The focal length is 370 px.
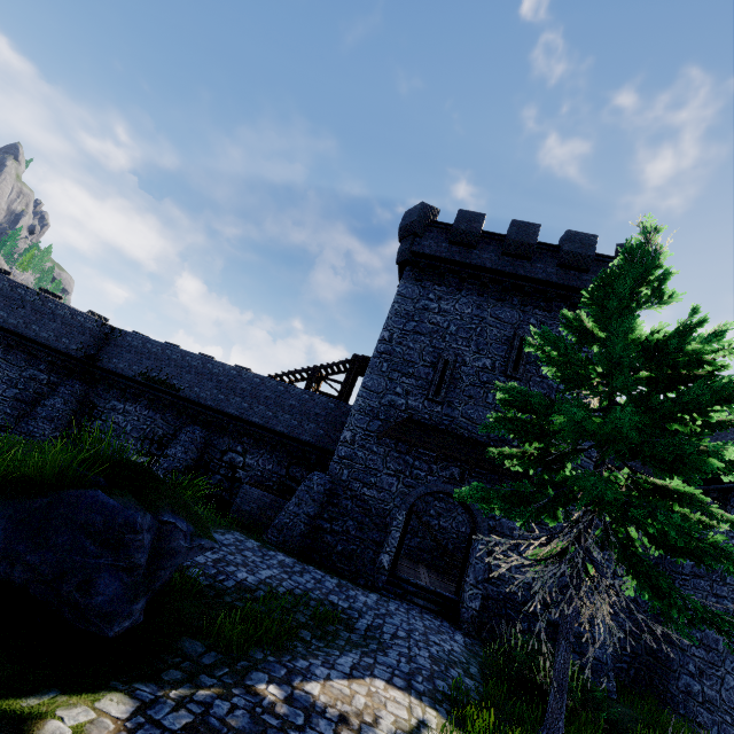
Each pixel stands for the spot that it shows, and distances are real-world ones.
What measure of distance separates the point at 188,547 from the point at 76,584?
1.69 m

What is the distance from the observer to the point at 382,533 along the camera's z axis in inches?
550

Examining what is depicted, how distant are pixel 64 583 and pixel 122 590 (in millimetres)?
595

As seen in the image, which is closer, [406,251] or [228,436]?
[406,251]

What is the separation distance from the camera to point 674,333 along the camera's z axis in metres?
7.27

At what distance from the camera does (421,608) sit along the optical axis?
1291 cm

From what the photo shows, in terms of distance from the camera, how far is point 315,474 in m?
15.1

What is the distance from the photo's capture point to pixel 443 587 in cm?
1520

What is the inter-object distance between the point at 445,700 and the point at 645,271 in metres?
9.18

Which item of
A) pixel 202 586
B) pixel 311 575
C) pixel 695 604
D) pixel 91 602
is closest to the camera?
pixel 91 602

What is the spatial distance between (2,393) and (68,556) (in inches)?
896

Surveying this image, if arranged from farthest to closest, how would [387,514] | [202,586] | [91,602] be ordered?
[387,514]
[202,586]
[91,602]

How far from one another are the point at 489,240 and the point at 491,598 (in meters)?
15.2

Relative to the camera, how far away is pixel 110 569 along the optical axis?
174 inches

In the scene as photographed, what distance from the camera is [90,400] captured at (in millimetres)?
21547

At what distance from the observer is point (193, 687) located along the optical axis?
4.30 metres

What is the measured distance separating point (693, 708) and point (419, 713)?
42.7 ft

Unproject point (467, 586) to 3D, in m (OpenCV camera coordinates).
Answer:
(3.59, 7.86, 13.13)

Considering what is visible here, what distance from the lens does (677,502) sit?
6340 millimetres

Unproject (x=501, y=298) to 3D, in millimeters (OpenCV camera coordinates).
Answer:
(6208, -3144, 16906)

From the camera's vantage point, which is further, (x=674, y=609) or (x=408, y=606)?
(x=408, y=606)

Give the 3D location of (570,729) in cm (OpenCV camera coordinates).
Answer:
(367, 654, 661)

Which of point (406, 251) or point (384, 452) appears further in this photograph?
point (406, 251)
